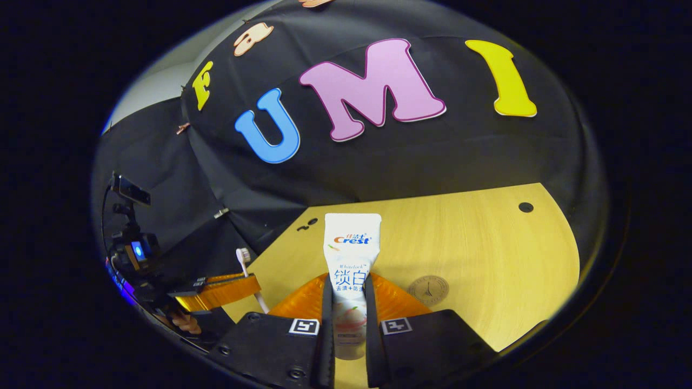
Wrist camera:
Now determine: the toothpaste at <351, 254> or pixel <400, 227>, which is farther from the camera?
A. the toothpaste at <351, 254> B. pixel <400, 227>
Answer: B. pixel <400, 227>
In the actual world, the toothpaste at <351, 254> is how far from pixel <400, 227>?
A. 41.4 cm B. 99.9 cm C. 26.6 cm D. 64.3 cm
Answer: A. 41.4 cm
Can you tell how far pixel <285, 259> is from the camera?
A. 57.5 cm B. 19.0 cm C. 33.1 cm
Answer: A. 57.5 cm
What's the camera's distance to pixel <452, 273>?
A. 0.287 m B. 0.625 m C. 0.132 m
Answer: A. 0.287 m
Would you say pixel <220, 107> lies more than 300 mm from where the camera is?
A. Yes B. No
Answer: A. Yes
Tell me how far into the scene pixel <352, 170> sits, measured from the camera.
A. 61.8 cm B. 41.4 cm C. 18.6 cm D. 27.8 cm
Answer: A. 61.8 cm
